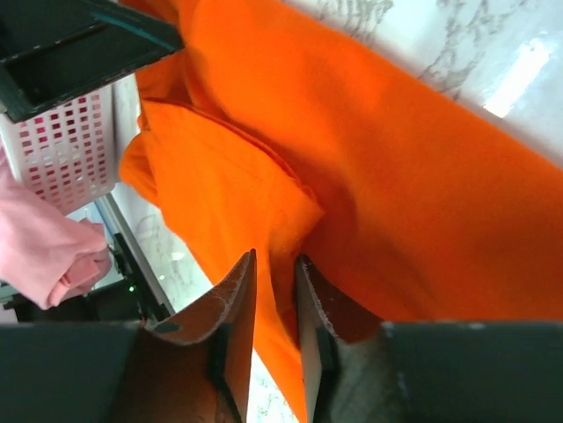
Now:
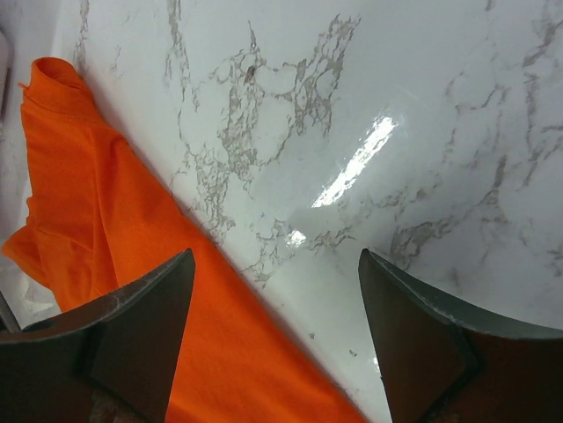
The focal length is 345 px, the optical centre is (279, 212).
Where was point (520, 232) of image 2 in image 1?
out of view
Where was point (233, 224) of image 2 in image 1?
[389, 5]
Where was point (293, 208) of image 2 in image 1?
out of view
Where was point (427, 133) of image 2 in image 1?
out of view
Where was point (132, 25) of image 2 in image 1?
out of view
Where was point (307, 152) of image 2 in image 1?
out of view
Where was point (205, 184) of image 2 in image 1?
out of view
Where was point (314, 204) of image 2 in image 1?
out of view
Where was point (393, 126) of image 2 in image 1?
out of view
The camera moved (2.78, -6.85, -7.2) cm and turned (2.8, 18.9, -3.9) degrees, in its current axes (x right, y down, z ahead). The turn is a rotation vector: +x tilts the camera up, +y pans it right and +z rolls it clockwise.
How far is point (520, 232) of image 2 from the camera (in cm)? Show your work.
Same point in image 1: out of view, so can't triangulate
Depth ≈ 12.0 cm
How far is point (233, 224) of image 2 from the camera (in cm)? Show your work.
Same point in image 1: (389, 5)
Lens distortion: small
With the camera's turn undone = (389, 5) rotated by (-2.8, -18.9, 3.9) degrees = (283, 41)
Shift in y = 41 - 224 = -183 px
Pixels from centre = 41 - 212 = -171 px
Depth = (focal length × move down - pixels from centre × move ahead) / shift = (345 × (-6.85) - (-171) × (-7.2)) / (-183) = (-2363.25 - 1231.2) / (-183) = -3594.45 / (-183) = 19.6 cm
